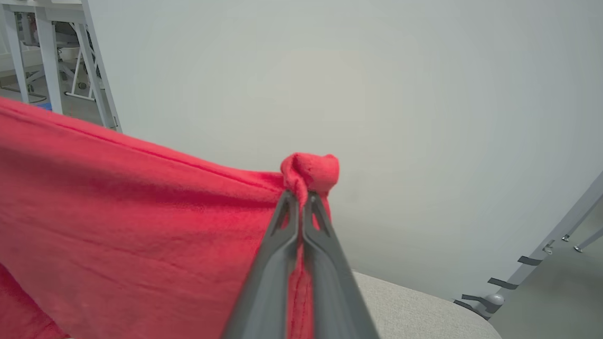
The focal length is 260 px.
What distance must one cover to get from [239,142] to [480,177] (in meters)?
0.551

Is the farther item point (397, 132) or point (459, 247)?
point (459, 247)

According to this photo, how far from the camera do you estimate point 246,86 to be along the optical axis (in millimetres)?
596

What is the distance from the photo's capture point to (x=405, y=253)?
68.3 cm

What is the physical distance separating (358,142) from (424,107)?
14.3 cm

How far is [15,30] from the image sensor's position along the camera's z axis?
125.9 cm

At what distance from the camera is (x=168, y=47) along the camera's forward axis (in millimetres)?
610

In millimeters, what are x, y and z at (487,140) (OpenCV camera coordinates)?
(347, -54, 490)

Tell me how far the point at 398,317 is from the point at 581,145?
434mm

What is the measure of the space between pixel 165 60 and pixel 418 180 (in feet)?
2.190

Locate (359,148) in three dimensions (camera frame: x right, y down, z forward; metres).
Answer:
(0.129, -0.047, 0.581)

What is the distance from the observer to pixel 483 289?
2.163ft

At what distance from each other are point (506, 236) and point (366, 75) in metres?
0.466

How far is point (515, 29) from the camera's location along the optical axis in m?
0.399

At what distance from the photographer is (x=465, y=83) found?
0.458 m

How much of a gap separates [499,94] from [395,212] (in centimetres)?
31.7

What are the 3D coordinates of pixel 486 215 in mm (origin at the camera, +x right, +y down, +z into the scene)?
(397, 99, 562)

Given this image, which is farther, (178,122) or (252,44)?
(178,122)

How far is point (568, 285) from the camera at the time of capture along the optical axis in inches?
43.09

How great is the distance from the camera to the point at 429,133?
1.700 ft

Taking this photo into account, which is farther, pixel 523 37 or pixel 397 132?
pixel 397 132

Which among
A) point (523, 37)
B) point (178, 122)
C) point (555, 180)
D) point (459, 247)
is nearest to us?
point (523, 37)

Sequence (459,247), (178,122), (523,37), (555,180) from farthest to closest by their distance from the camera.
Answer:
(178,122) > (459,247) > (555,180) > (523,37)
